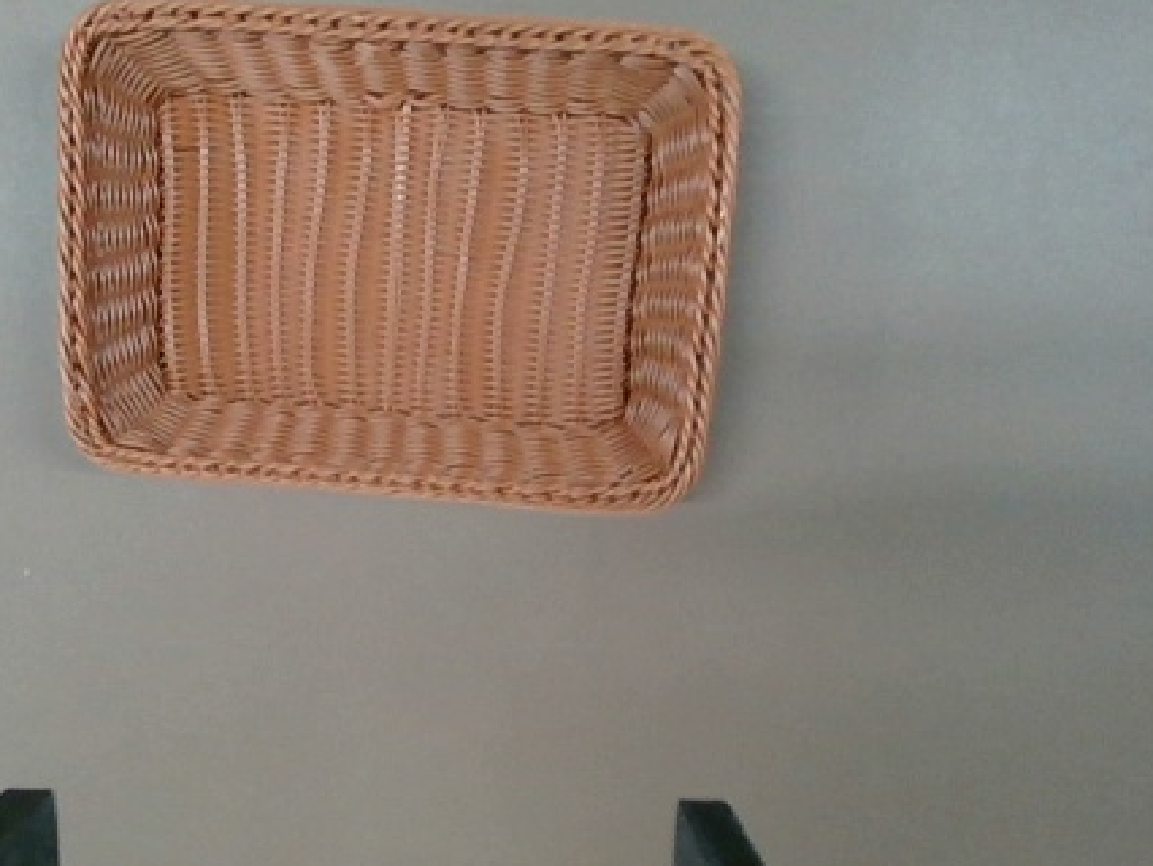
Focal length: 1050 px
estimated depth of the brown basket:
59 cm.
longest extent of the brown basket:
34 cm.
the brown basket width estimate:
24 cm.
